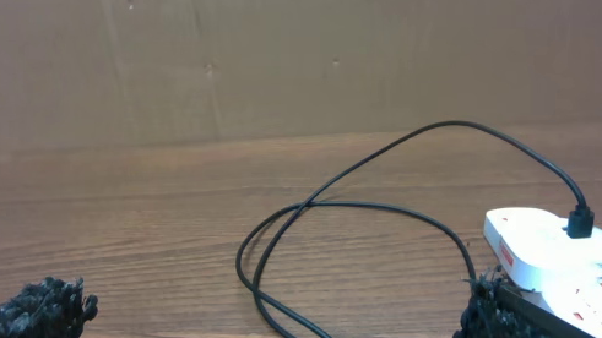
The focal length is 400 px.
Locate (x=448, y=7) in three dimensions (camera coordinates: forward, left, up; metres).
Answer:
(0.543, -0.200, 0.219)

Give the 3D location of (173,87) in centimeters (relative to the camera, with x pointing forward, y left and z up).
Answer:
(60.7, 19.9, 12.8)

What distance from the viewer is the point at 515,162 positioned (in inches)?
20.01

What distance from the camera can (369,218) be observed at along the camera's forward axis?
43.0cm

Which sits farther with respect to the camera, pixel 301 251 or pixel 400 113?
pixel 400 113

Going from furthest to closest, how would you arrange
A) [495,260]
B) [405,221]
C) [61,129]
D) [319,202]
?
1. [61,129]
2. [319,202]
3. [405,221]
4. [495,260]

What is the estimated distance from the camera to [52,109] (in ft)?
2.075

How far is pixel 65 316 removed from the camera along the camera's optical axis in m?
0.085

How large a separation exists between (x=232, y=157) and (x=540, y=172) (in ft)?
1.307

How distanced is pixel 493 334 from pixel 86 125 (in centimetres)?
69.2

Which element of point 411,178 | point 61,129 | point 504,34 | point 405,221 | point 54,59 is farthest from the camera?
point 61,129

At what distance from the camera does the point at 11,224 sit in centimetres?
47.0

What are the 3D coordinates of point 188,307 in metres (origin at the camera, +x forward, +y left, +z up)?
(0.335, 0.095, -0.117)

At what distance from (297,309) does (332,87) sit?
363 mm

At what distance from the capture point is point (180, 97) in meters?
0.614

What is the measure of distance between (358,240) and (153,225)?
228mm

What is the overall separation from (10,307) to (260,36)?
1.784 feet

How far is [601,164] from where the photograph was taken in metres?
0.487

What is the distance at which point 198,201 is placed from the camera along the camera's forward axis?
1.595ft

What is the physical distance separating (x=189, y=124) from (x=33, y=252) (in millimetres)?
294

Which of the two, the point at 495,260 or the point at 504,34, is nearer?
the point at 495,260

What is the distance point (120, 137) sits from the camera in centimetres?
65.1

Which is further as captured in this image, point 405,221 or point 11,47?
point 11,47
